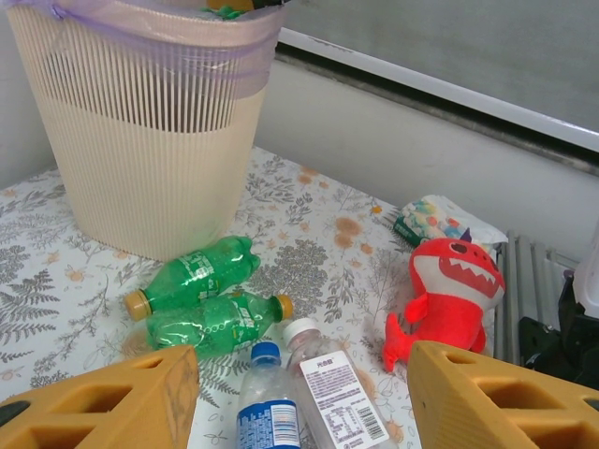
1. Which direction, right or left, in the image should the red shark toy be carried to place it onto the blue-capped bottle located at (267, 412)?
left
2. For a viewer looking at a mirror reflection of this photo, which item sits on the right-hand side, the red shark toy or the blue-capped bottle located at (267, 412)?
the blue-capped bottle
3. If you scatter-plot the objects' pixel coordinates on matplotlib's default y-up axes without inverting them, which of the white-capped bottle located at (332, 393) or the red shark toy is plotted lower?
the red shark toy
